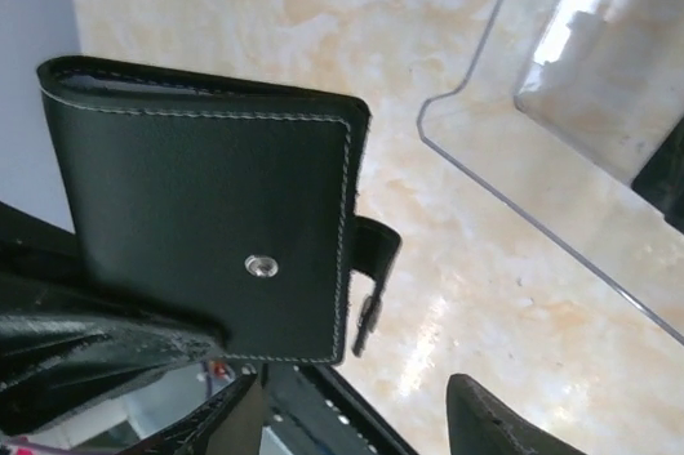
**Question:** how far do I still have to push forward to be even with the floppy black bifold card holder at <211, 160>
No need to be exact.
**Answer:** about 34 millimetres

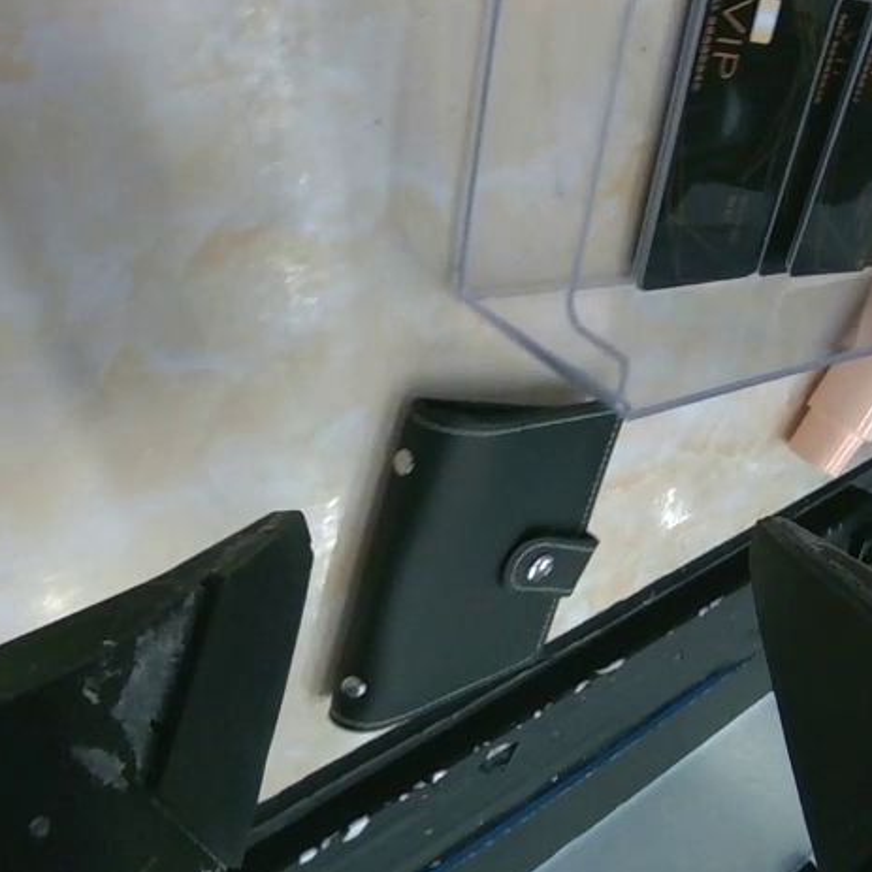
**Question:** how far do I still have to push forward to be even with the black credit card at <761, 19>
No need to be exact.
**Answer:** about 142 millimetres

